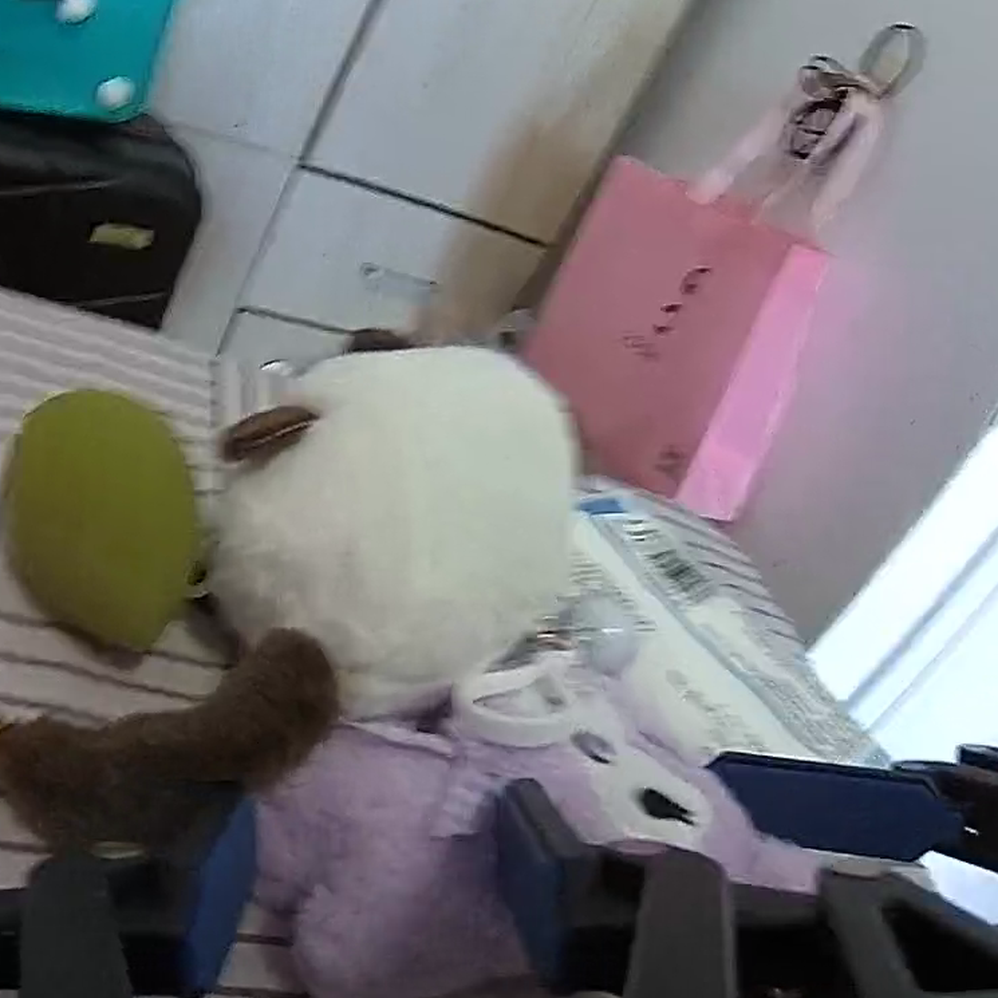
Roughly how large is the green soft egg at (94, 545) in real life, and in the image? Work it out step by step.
True span ≈ 4.7 cm
Endpoints: (74, 628), (132, 399)
Span in pixels = √((132 − 74)² + (628 − 399)²) = 236 px
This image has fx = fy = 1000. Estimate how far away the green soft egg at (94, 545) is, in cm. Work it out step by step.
Distance from the camera = focal length × true span / span in pixels = 1000 × 4.7 / 236 = 19.9 cm
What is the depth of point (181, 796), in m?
0.156
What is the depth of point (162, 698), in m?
0.196
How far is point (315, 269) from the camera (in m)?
1.135
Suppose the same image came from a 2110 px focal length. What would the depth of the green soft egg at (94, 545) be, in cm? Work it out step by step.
Distance from the camera = focal length × true span / span in pixels = 2110 × 4.7 / 236 = 42.0 cm
